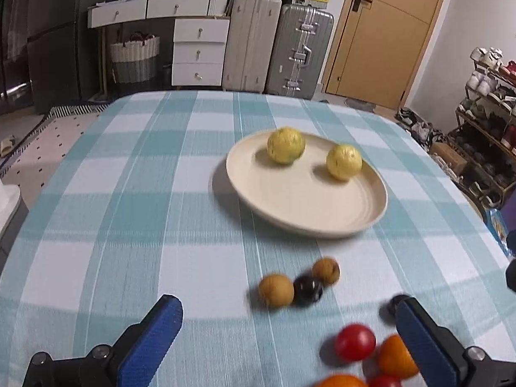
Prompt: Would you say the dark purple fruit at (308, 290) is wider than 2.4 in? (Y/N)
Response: N

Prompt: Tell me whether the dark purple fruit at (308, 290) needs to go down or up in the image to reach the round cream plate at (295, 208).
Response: up

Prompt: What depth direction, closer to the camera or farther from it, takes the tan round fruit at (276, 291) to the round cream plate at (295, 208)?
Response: farther

